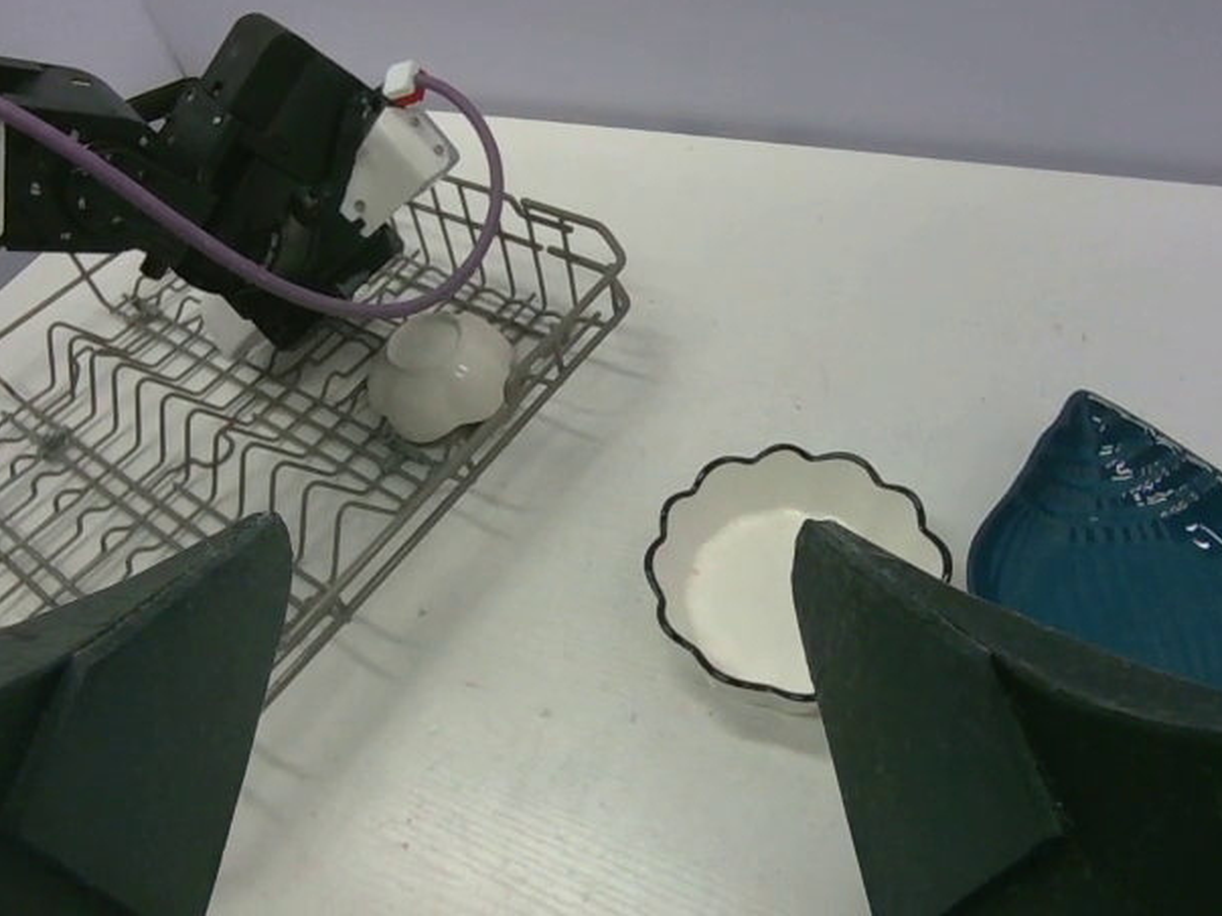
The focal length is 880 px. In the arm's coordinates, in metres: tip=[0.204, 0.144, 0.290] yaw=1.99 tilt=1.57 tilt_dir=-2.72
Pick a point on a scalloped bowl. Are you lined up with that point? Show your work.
Scalloped bowl: at (722, 552)
Going straight down, the gripper lands at: (666, 914)
Error right in the image ≈ 0.044 m
Error up in the image ≈ 0.172 m
Image right, in the arm's axes = (cos(yaw), sin(yaw)) = (cos(1.99), sin(1.99)) = (-0.407, 0.913)
Image up, in the arm's axes = (-sin(yaw), cos(yaw)) = (-0.913, -0.407)
Move = error right × image right + error up × image up = 0.044 × (-0.407, 0.913) + 0.172 × (-0.913, -0.407) = (-0.175, -0.030) m
Target = tip + move = (0.204, 0.144) + (-0.175, -0.030) = (0.029, 0.114) m
Distance to move = √((-0.175)² + (-0.030)²) = 0.178 m
Lined up (within 0.02 m)? 0.178 ≥ 0.02, so no
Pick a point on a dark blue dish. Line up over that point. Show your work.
Dark blue dish: at (1133, 550)
Going straight down, the gripper lands at: (666, 914)
Error right in the image ≈ 0.241 m
Error up in the image ≈ 0.147 m
Image right, in the arm's axes = (cos(yaw), sin(yaw)) = (cos(1.99), sin(1.99)) = (-0.407, 0.913)
Image up, in the arm's axes = (-sin(yaw), cos(yaw)) = (-0.913, -0.407)
Move = error right × image right + error up × image up = 0.241 × (-0.407, 0.913) + 0.147 × (-0.913, -0.407) = (-0.232, 0.160) m
Target = tip + move = (0.204, 0.144) + (-0.232, 0.160) = (-0.028, 0.304) m
Distance to move = √((-0.232)² + 0.160²) = 0.282 m
Lined up to begin with (within 0.02 m)? 0.282 ≥ 0.02, so no
